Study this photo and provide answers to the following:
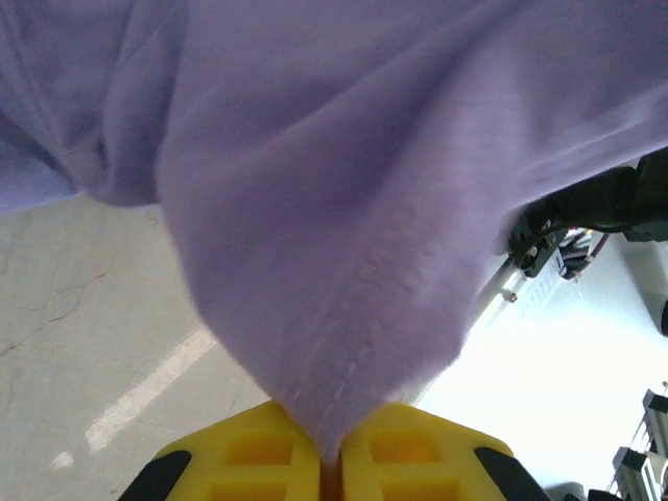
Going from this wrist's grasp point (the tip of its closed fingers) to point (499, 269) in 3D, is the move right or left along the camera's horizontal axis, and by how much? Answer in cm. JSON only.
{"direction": "right", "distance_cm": 16.9}

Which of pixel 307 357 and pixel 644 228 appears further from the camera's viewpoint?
pixel 644 228

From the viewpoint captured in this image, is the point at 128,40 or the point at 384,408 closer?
the point at 384,408

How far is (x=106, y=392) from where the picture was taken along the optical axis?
0.713 ft

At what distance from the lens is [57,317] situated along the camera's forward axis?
0.661 ft

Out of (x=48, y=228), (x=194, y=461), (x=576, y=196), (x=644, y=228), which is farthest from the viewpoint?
(x=576, y=196)

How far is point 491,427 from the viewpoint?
42.3 centimetres

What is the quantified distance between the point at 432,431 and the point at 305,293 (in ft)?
0.104

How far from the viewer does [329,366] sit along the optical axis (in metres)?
0.063

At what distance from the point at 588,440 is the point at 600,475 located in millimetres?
85

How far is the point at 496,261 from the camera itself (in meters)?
0.402

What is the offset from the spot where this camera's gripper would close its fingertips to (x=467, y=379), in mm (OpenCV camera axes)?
(132, 87, 298)

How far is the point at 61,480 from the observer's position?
0.209 m

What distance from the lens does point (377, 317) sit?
63 mm

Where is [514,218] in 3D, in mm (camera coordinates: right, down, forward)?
(185, -33, 406)

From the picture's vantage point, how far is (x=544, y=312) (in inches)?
18.07

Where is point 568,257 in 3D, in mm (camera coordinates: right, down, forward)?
(280, 6, 475)

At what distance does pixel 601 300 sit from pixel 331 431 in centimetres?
59.8

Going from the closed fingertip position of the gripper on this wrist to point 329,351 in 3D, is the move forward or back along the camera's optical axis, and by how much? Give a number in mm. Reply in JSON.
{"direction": "back", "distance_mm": 29}

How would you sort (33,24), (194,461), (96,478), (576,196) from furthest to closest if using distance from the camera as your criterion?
(576,196) > (96,478) > (33,24) > (194,461)

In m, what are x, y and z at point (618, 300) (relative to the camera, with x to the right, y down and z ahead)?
(0.406, 0.067, 0.567)

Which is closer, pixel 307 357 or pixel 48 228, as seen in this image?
pixel 307 357

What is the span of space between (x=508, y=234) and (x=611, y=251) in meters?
0.238

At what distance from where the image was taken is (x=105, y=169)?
173 millimetres

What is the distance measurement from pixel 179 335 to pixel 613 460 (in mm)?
694

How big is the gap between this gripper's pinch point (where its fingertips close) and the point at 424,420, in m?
0.027

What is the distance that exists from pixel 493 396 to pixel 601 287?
0.245 meters
